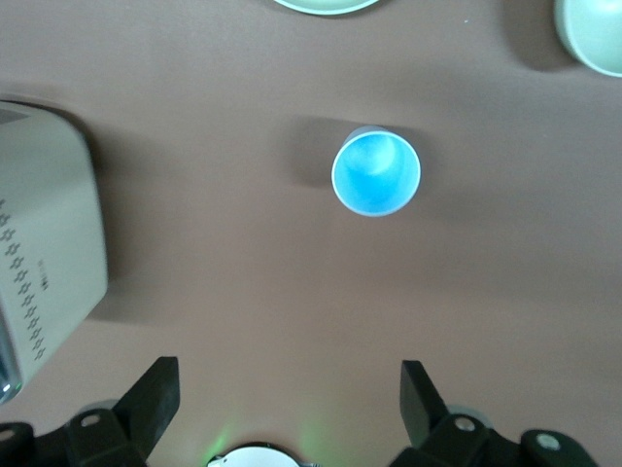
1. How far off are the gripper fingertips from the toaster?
roughly 30.0 cm
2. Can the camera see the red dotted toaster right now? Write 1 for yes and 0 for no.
0
